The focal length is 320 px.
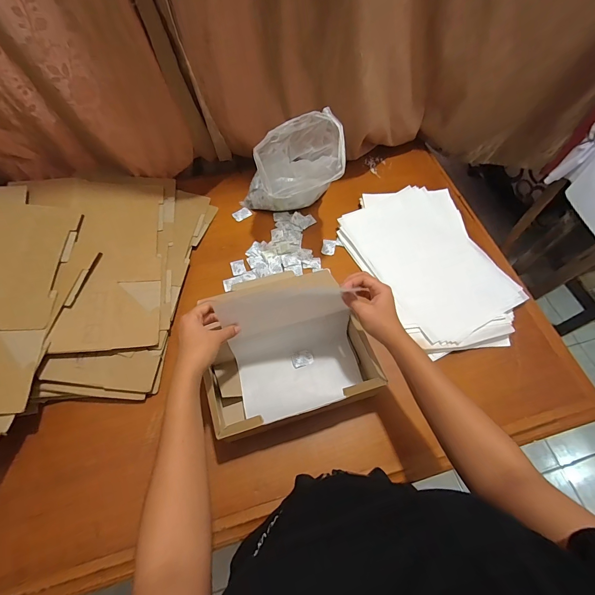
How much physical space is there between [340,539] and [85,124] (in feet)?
2.75

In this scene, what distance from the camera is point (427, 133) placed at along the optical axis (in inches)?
33.32

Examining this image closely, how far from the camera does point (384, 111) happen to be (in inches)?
28.58

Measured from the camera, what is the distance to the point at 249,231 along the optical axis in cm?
74.7

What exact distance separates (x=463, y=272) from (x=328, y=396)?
396 millimetres

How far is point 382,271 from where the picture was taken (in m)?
0.68

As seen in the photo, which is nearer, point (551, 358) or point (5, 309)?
point (5, 309)

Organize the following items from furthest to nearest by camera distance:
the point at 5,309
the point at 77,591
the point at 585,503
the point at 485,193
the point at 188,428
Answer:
the point at 485,193, the point at 585,503, the point at 5,309, the point at 77,591, the point at 188,428

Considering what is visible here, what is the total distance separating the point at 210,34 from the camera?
0.54 meters

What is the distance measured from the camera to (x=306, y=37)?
1.856 feet

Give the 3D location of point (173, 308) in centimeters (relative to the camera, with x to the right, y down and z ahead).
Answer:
(-24.4, 2.2, 62.6)

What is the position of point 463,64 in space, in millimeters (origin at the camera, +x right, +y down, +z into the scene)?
(358, -502, 683)

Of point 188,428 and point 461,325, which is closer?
point 188,428

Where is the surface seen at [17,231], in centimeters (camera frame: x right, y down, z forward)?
(-54.4, -12.9, 61.8)

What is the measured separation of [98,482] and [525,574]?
58.4cm

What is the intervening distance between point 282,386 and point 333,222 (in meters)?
0.41

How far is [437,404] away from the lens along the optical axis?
396 mm

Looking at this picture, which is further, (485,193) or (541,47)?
(485,193)

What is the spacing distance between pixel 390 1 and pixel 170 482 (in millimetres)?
797

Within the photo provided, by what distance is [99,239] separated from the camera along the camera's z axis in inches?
25.30

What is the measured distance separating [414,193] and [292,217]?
308 mm

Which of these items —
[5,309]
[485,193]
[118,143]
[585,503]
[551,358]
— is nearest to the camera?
[5,309]

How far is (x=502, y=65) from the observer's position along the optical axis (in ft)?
2.30
